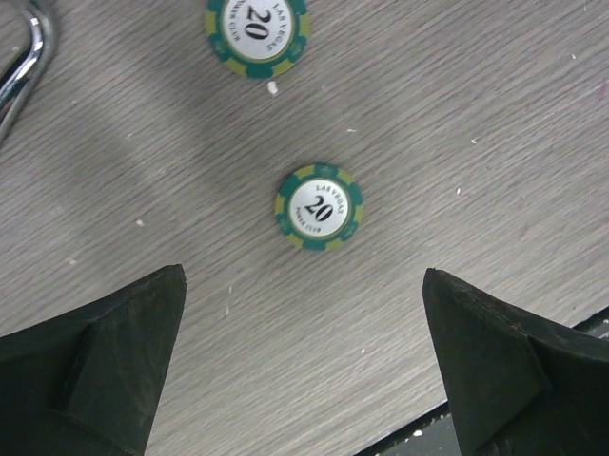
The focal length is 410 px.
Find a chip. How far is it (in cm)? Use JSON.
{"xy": [258, 28], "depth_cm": 15.8}
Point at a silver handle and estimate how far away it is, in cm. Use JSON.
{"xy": [3, 104], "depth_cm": 14.8}
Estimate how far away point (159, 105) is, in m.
0.164
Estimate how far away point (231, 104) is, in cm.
16.8
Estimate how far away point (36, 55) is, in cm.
14.6
